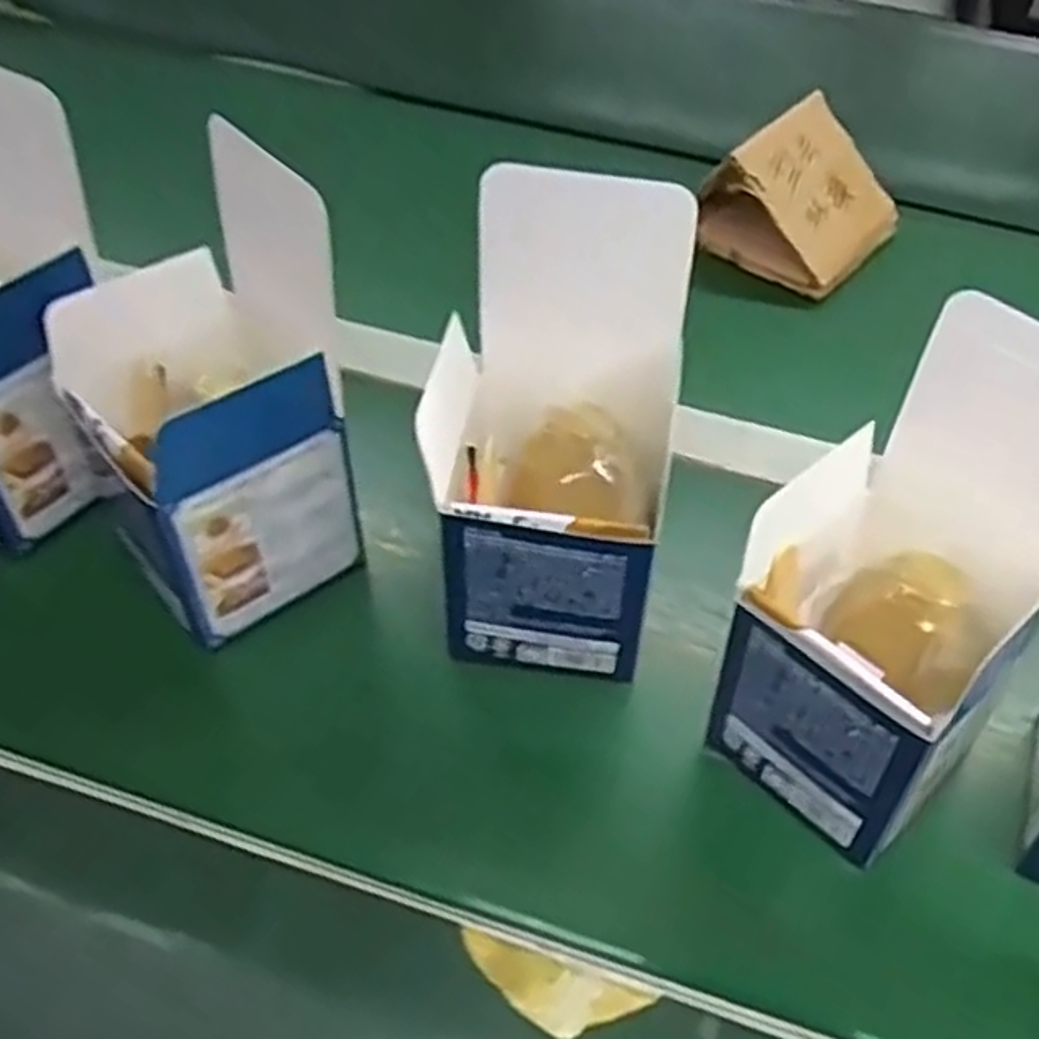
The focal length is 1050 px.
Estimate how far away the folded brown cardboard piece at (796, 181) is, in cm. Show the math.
Opposite edges: (698, 245), (850, 134)
True size ≈ 11.7 cm
Apparent size = √((850 − 698)² + (245 − 134)²) = 188 px
Distance = focal length × true size ÷ apparent size = 1050 × 11.7 ÷ 188 = 65.3 cm
